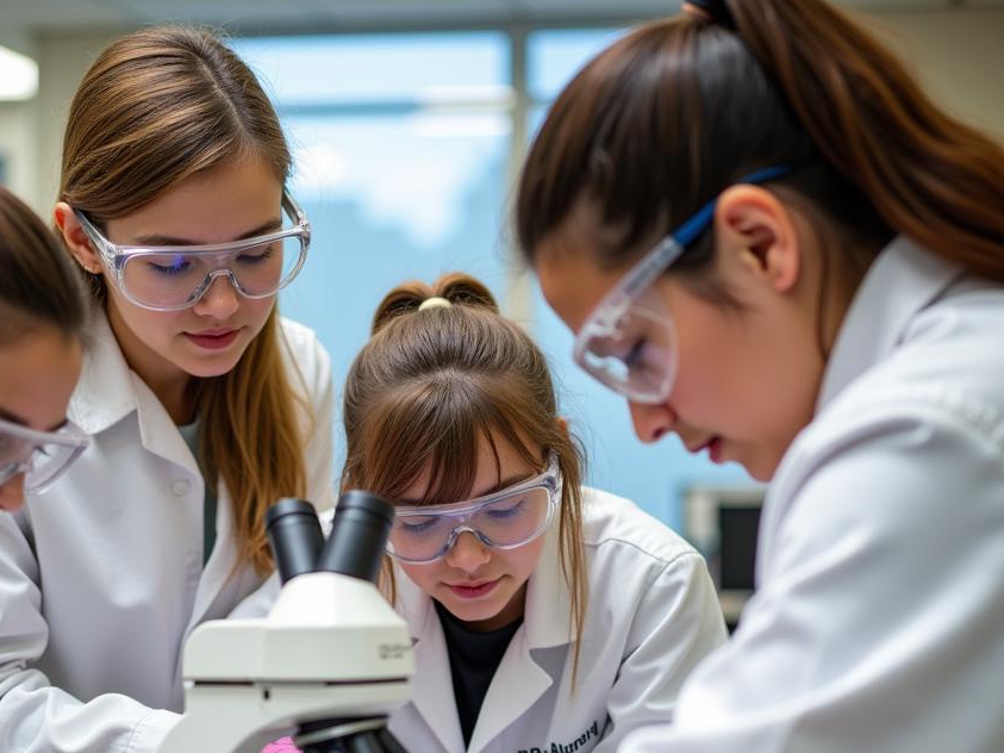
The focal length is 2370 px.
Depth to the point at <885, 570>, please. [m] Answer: 1.28 metres
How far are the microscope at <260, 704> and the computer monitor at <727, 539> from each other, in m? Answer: 2.94 metres
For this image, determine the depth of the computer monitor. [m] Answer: 4.34 metres
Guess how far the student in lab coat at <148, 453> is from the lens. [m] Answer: 2.12 metres
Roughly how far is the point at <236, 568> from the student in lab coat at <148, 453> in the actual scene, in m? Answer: 0.13 metres
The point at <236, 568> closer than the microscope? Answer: No
